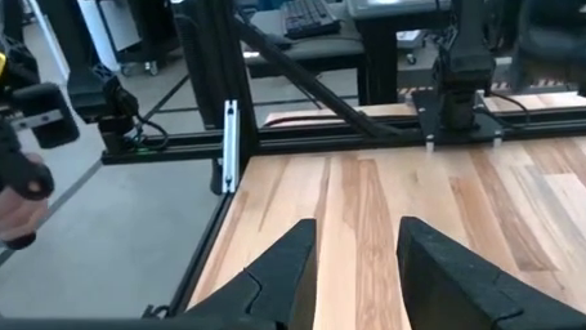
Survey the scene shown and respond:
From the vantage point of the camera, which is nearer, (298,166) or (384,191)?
(384,191)

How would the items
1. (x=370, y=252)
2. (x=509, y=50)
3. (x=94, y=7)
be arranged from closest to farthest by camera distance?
1. (x=509, y=50)
2. (x=370, y=252)
3. (x=94, y=7)

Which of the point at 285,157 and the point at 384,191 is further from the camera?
the point at 285,157

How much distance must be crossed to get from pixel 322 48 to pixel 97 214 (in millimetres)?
1629

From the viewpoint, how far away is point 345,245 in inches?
20.24

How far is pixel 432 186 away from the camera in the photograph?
0.592 metres

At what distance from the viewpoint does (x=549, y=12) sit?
33.6 cm

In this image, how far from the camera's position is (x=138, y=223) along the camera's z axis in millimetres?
2075

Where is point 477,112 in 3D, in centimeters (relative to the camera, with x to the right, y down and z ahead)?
(32.3, -9.1, 71.1)

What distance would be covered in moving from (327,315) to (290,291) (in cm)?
38.9

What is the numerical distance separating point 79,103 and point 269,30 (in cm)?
70.1

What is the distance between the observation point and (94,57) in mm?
707

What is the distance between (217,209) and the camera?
0.624 metres

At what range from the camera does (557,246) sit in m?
0.456

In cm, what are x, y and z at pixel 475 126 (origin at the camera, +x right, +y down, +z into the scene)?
(30.4, -6.3, 67.4)

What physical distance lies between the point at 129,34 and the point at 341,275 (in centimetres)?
408.7

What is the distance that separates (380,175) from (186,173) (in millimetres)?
1949

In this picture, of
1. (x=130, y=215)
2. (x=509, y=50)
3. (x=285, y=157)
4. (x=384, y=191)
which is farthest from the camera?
(x=130, y=215)

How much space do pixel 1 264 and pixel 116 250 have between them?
20.90 inches

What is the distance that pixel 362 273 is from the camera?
470 mm

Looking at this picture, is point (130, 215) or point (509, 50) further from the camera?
point (130, 215)

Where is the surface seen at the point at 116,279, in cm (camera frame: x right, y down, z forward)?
(-71.4, 46.4, 174.5)

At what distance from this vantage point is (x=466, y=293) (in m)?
0.065
